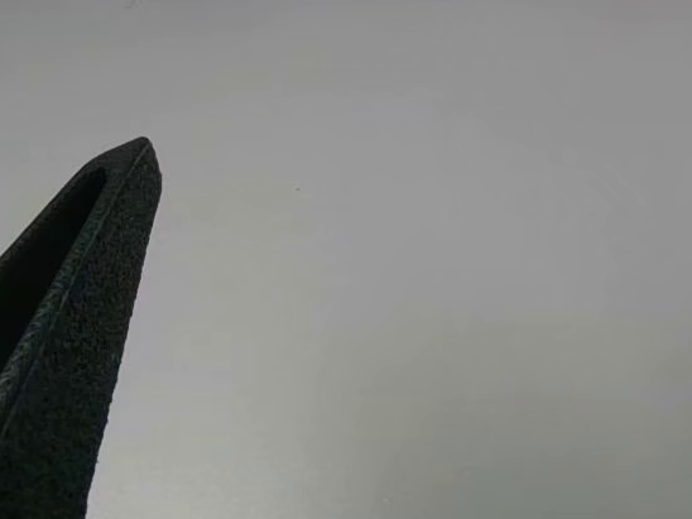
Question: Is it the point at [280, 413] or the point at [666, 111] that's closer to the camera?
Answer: The point at [280, 413].

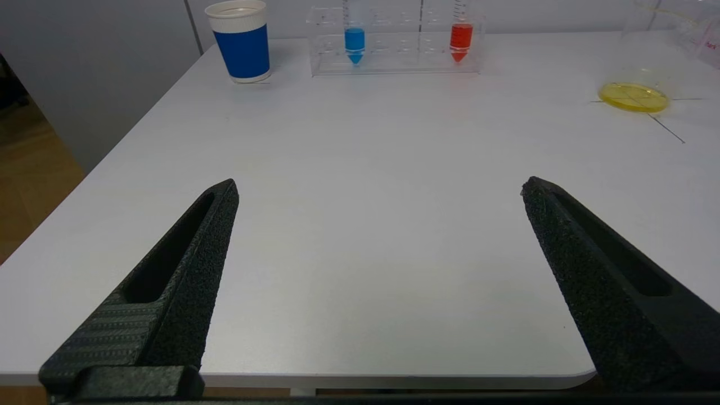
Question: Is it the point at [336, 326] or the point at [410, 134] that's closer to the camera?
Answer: The point at [336, 326].

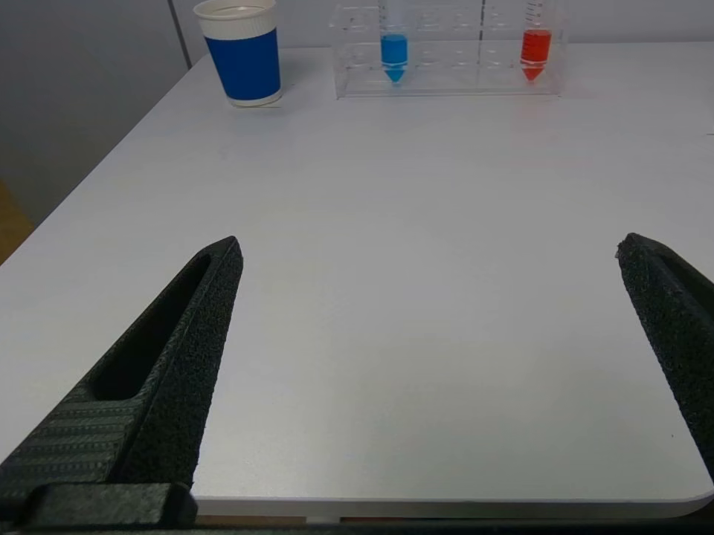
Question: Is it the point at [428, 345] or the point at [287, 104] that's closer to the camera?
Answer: The point at [428, 345].

